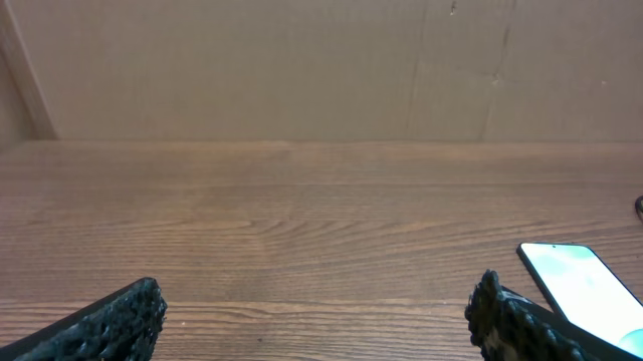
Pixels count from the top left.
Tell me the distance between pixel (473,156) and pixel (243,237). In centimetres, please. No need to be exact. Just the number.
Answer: 41
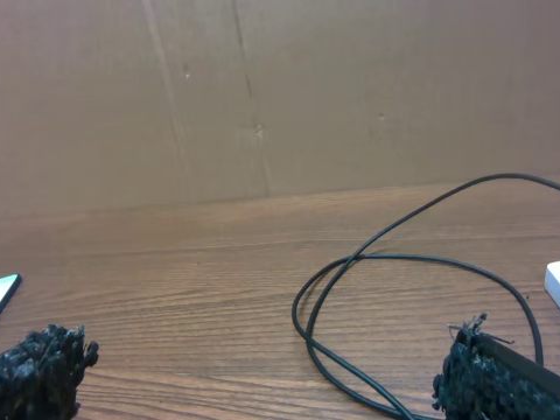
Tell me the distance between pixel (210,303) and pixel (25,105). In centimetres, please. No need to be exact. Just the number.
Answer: 56
